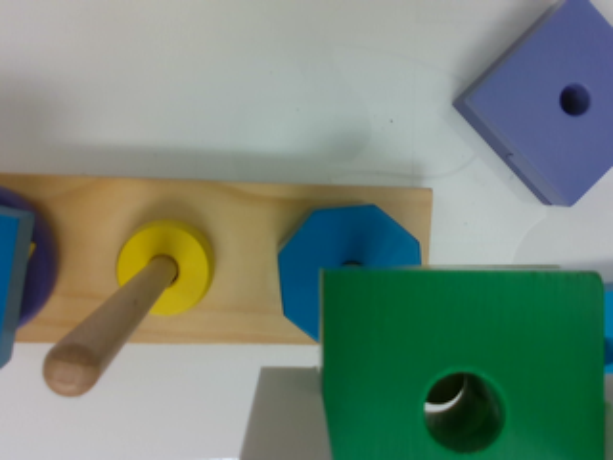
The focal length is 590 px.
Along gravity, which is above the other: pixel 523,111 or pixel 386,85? pixel 523,111
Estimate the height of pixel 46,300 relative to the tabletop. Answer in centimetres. 2.5
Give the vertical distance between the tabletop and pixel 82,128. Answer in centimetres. 0.0
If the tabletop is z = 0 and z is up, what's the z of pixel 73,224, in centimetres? 2.0
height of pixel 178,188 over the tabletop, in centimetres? 2.0
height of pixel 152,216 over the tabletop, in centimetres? 2.0
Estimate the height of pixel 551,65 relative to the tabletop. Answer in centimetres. 2.7
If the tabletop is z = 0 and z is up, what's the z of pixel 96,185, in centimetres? 2.0
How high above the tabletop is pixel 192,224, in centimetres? 2.0
